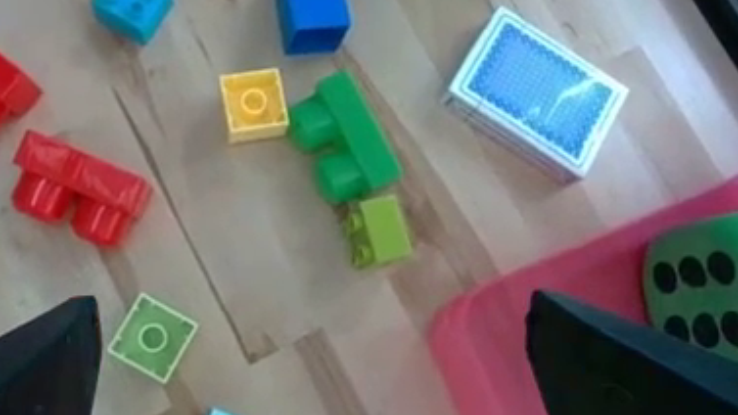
depth reading for the surface at 621,143 (metres) = 0.41
nearest to cam (the surface at 599,292|the surface at 18,53) = surface at 18,53
lens-to-surface at 323,79 distance (metres) = 0.34
the surface at 576,96 range from camera (metres) = 0.39
the surface at 341,4 camera range (metres) = 0.35
the surface at 572,104 observed depth (metres) = 0.39
